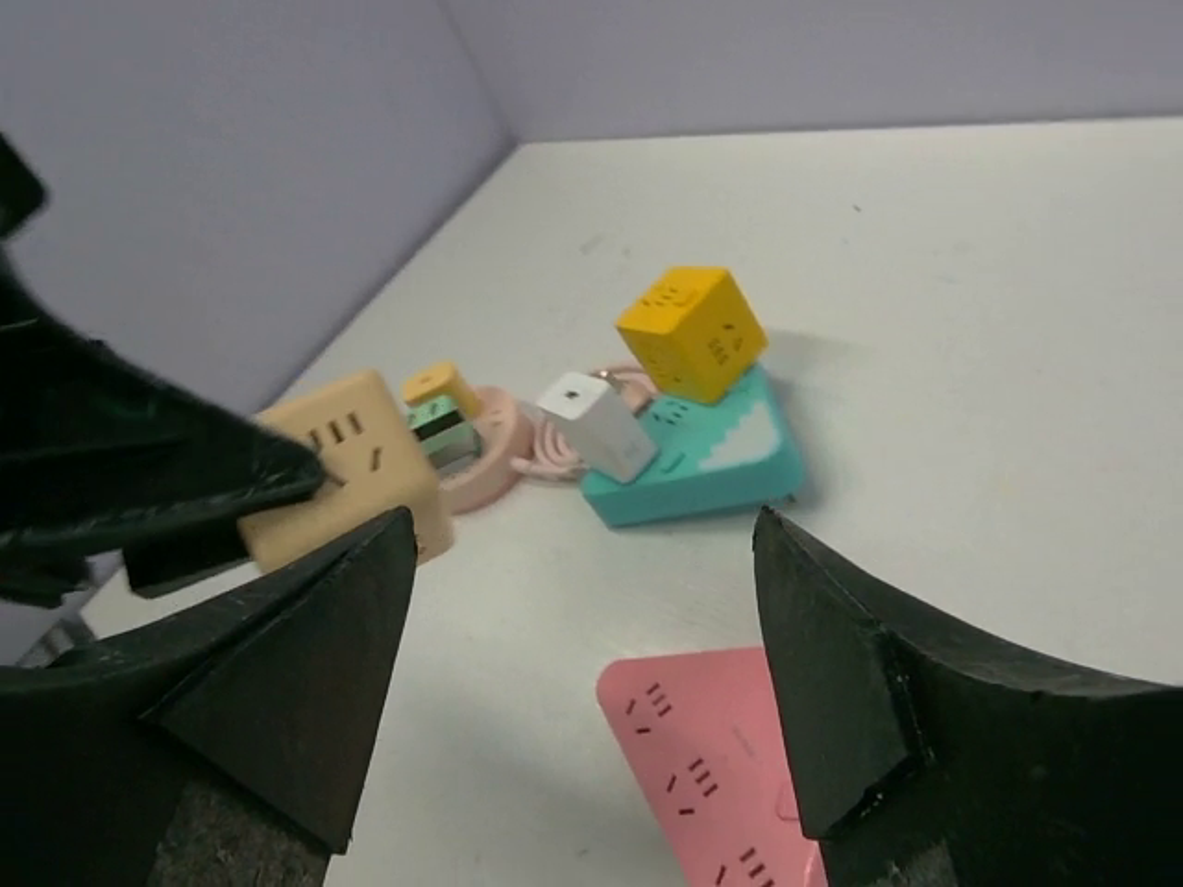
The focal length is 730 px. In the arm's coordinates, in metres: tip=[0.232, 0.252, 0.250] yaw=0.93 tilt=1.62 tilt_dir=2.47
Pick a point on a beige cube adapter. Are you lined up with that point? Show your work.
Beige cube adapter: pixel (352, 420)
Where the gripper would land, going straight down: (831, 835)
Error right in the image ≈ -0.086 m
Error up in the image ≈ 0.072 m
Image right, in the arm's axes = (cos(yaw), sin(yaw)) = (cos(0.93), sin(0.93)) = (0.598, 0.802)
Image up, in the arm's axes = (-sin(yaw), cos(yaw)) = (-0.802, 0.598)
Move = error right × image right + error up × image up = -0.086 × (0.598, 0.802) + 0.072 × (-0.802, 0.598) = (-0.109, -0.026) m
Goal = tip + move = (0.232, 0.252) + (-0.109, -0.026) = (0.123, 0.226) m
Length of the move = √((-0.109)² + (-0.026)²) = 0.112 m
Lined up (within 0.02 m)? 0.112 ≥ 0.02, so no
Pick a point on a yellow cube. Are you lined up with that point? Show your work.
Yellow cube: pixel (692, 331)
Where the gripper would land, going straight down: (831, 835)
Error right in the image ≈ -0.012 m
Error up in the image ≈ 0.245 m
Image right, in the arm's axes = (cos(yaw), sin(yaw)) = (cos(0.93), sin(0.93)) = (0.598, 0.802)
Image up, in the arm's axes = (-sin(yaw), cos(yaw)) = (-0.802, 0.598)
Move = error right × image right + error up × image up = -0.012 × (0.598, 0.802) + 0.245 × (-0.802, 0.598) = (-0.204, 0.137) m
Goal = tip + move = (0.232, 0.252) + (-0.204, 0.137) = (0.028, 0.389) m
Length of the move = √((-0.204)² + 0.137²) = 0.246 m
Lined up (within 0.02 m)? 0.246 ≥ 0.02, so no
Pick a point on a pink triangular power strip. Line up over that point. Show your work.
Pink triangular power strip: pixel (695, 725)
Where the gripper would land, going straight down: (831, 835)
Error right in the image ≈ -0.045 m
Error up in the image ≈ 0.041 m
Image right, in the arm's axes = (cos(yaw), sin(yaw)) = (cos(0.93), sin(0.93)) = (0.598, 0.802)
Image up, in the arm's axes = (-sin(yaw), cos(yaw)) = (-0.802, 0.598)
Move = error right × image right + error up × image up = -0.045 × (0.598, 0.802) + 0.041 × (-0.802, 0.598) = (-0.060, -0.012) m
Goal = tip + move = (0.232, 0.252) + (-0.060, -0.012) = (0.172, 0.240) m
Length of the move = √((-0.060)² + (-0.012)²) = 0.061 m
Already lined up (within 0.02 m)? 0.061 ≥ 0.02, so no
